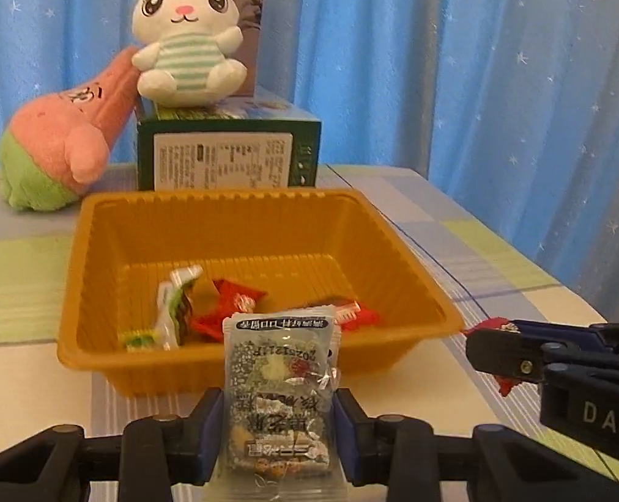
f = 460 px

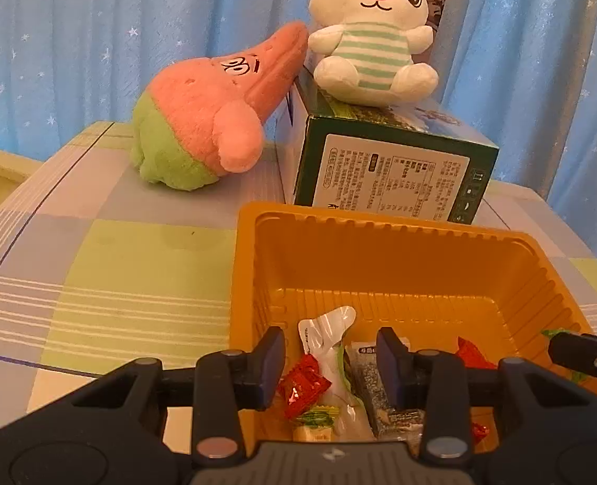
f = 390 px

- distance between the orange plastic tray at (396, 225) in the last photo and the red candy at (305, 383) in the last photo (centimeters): 14.9
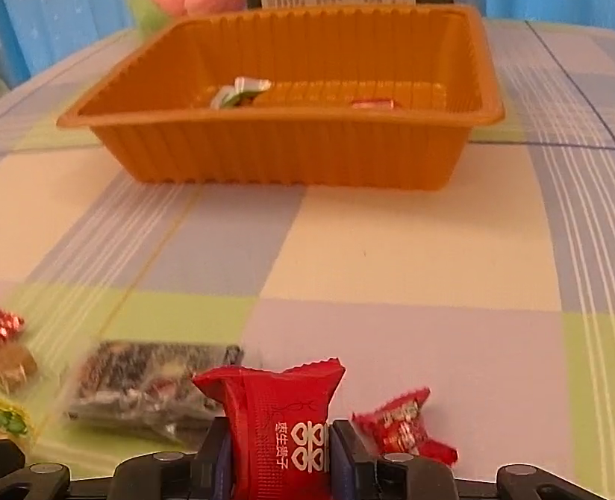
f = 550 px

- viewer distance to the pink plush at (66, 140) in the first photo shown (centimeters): 46.3
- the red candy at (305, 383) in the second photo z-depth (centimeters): 22.0
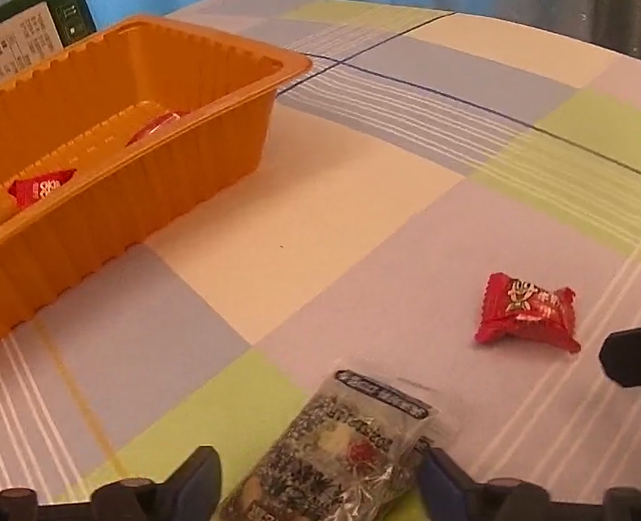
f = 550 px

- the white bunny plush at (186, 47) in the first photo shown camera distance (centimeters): 45.0
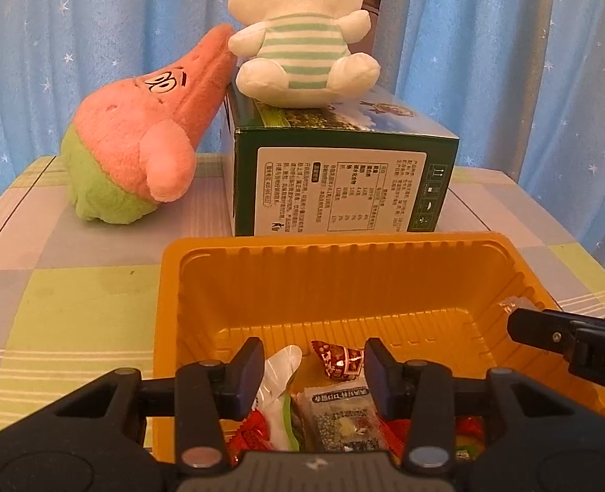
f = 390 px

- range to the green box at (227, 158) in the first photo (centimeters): 48.8
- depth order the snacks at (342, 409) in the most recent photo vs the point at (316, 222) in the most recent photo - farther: point at (316, 222) in the most recent photo
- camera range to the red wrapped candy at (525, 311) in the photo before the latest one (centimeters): 19.1
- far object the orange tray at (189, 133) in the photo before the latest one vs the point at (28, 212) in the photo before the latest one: orange tray at (189, 133) in the photo before the latest one
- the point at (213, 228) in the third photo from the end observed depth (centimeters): 32.6
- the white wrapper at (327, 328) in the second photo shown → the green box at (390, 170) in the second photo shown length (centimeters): 17.7
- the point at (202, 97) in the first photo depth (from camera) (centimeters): 47.4
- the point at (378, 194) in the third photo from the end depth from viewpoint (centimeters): 33.9
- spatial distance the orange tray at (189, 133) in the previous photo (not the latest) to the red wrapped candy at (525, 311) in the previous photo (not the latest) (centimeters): 17.2
